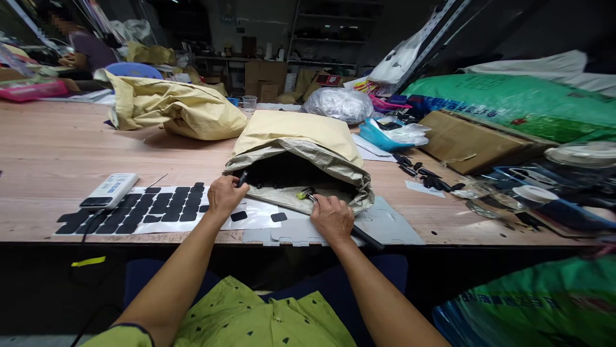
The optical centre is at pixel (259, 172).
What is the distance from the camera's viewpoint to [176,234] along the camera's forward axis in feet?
1.14

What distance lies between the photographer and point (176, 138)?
0.69 meters

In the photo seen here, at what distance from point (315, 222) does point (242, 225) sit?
17.8 centimetres

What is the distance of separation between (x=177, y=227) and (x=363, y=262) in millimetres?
400

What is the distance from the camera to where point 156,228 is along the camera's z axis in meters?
0.35

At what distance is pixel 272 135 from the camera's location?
472 millimetres

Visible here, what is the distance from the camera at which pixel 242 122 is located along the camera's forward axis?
68.1cm

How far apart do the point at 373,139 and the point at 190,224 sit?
2.893 feet

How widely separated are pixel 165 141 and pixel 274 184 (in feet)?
1.81

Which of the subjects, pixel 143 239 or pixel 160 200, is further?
pixel 160 200

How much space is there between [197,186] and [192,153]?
8.81 inches

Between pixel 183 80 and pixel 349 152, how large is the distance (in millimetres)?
2631

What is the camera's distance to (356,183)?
1.238ft

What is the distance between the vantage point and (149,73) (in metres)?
1.13

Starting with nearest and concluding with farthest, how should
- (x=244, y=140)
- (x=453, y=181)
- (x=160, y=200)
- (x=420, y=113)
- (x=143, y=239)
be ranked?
(x=143, y=239)
(x=160, y=200)
(x=244, y=140)
(x=453, y=181)
(x=420, y=113)

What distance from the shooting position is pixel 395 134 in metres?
0.66

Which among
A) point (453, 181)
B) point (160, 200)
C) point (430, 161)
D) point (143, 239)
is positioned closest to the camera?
point (143, 239)

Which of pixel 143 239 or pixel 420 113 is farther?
pixel 420 113

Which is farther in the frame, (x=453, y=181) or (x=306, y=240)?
(x=453, y=181)

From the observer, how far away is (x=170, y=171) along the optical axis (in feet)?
1.68

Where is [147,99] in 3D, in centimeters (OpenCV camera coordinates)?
(-36.3, -31.7, 48.7)

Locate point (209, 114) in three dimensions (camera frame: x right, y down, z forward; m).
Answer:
(-0.174, -0.266, 0.522)

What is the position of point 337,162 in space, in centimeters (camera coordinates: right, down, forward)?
(19.1, -3.2, 36.5)
